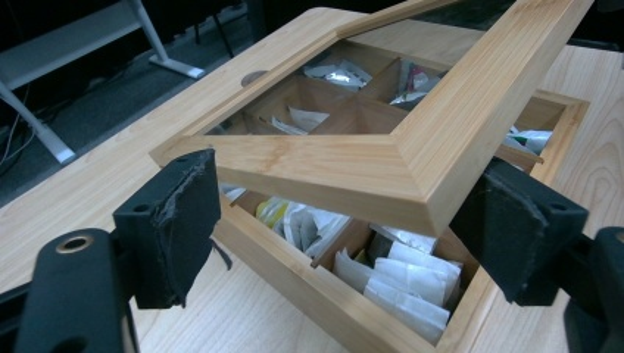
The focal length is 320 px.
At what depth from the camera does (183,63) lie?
1.861m

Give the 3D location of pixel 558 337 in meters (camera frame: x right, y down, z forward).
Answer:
(0.154, 0.101, 0.198)

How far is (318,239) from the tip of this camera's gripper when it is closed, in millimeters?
98

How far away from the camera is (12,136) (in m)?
1.570

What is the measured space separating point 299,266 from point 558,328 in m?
0.173

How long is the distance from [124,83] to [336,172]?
7.210ft

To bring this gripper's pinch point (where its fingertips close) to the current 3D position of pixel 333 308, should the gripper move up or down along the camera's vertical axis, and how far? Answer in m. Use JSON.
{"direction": "down", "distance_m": 0.065}

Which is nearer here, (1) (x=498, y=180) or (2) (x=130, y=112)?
(1) (x=498, y=180)

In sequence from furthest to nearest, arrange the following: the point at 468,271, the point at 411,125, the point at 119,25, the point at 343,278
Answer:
1. the point at 119,25
2. the point at 468,271
3. the point at 343,278
4. the point at 411,125

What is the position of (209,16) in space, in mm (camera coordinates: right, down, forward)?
(-758, -1187, 2356)

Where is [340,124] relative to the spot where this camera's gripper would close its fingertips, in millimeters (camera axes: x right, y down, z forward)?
(14, -45, 152)

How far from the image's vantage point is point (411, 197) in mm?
65

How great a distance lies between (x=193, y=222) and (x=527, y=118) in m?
0.277

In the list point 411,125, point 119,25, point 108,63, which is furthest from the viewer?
point 108,63

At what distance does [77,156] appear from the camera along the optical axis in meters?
1.445

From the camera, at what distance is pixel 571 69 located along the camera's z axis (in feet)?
1.245

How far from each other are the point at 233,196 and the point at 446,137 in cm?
17.2

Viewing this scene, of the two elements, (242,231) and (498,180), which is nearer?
(498,180)

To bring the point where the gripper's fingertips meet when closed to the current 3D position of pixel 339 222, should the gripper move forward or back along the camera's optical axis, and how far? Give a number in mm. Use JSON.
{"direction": "forward", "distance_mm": 90}

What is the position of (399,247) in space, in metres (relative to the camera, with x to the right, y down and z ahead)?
(0.053, 0.043, 0.193)

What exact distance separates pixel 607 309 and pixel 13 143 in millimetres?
2153

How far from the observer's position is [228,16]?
7.645ft

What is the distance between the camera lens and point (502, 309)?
21.3 cm

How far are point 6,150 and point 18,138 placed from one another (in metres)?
0.105

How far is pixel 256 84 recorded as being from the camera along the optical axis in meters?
0.288

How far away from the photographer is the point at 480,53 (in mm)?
114
